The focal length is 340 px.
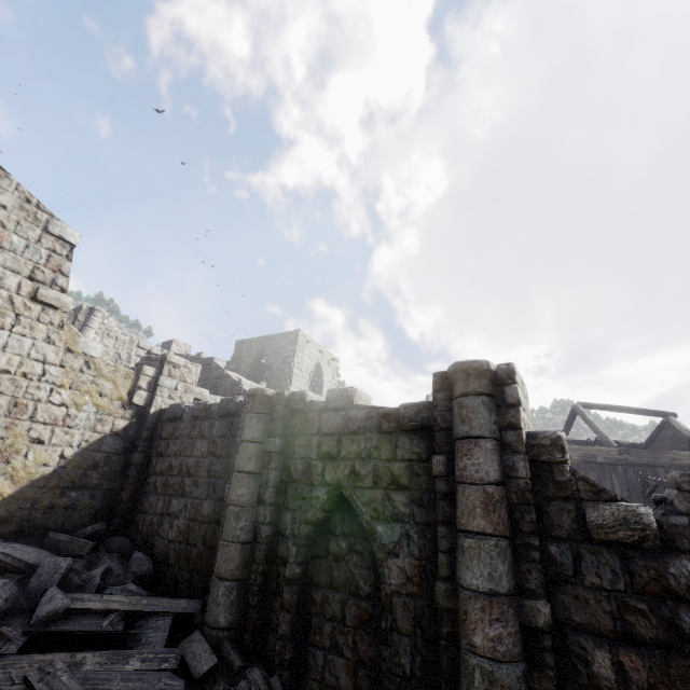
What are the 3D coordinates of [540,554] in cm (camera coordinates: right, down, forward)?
(246, 264, 434)

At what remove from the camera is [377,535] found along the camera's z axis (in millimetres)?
5637

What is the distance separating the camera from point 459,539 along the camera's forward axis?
4.61 metres

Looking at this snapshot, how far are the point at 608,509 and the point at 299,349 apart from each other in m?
21.0

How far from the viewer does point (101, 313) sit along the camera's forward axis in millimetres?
18047

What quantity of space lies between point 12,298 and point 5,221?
6.31ft

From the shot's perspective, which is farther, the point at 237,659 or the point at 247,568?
the point at 247,568

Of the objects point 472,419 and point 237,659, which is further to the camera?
point 237,659

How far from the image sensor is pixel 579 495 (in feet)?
14.7

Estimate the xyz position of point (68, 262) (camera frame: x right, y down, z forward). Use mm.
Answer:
(-7577, -2260, 9453)

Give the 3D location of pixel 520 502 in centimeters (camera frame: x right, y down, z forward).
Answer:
(233, 210, 458)

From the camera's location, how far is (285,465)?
7203 mm

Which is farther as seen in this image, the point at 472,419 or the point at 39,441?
the point at 39,441

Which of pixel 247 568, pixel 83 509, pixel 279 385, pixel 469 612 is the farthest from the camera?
pixel 279 385

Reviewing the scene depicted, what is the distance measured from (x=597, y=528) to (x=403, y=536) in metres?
2.60

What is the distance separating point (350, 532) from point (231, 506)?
248cm

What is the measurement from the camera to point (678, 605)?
371 cm

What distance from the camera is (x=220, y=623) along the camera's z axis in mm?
6008

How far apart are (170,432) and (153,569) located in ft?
10.8

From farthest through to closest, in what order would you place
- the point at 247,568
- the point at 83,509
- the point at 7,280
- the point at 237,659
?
the point at 83,509 → the point at 7,280 → the point at 247,568 → the point at 237,659

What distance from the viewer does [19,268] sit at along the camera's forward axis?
8.55 metres

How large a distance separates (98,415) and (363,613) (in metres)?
8.42

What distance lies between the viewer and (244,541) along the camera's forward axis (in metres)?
6.55
